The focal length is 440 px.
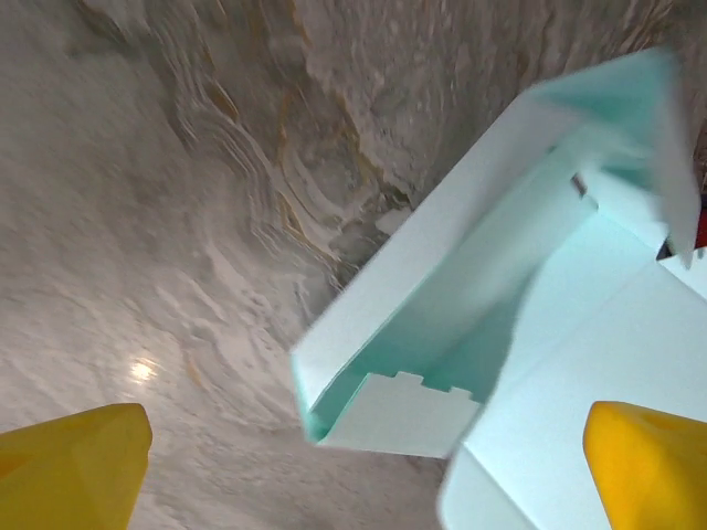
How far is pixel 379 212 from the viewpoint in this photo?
0.195 m

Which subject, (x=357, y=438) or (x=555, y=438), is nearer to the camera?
(x=357, y=438)

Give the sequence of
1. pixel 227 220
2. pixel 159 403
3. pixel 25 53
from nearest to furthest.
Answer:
pixel 25 53
pixel 227 220
pixel 159 403

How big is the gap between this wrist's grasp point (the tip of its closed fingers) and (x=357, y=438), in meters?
0.097

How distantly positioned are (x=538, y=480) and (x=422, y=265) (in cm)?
14.0

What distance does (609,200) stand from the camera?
217 mm

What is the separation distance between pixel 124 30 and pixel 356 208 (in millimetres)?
102

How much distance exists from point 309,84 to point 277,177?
36mm

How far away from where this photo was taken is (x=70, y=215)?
140 mm

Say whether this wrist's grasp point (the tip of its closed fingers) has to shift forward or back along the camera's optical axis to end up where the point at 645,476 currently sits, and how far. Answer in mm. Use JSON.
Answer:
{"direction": "back", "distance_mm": 19}

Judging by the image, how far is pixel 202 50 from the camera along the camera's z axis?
0.444 feet

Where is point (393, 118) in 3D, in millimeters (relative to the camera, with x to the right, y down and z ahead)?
(14, -60, 176)

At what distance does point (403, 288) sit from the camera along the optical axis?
15.7cm

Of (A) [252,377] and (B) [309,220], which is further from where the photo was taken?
(A) [252,377]

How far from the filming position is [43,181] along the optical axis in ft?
0.434

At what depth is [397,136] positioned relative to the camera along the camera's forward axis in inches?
7.13

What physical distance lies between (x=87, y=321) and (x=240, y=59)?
0.109 m

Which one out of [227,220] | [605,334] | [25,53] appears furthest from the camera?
[605,334]

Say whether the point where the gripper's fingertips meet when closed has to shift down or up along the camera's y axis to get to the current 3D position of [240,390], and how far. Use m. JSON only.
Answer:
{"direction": "down", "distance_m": 0.025}

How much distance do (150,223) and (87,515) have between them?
10.1 centimetres

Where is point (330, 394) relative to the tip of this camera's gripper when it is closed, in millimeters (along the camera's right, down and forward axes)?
(-12, 14, 71)

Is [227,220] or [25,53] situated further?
[227,220]

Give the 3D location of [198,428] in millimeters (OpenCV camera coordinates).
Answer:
(-77, 78, 206)

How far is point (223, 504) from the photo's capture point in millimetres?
239

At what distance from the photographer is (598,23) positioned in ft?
0.658

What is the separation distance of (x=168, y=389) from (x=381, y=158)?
13.6 cm

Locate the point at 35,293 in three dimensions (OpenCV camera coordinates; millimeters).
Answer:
(-110, 9, 146)
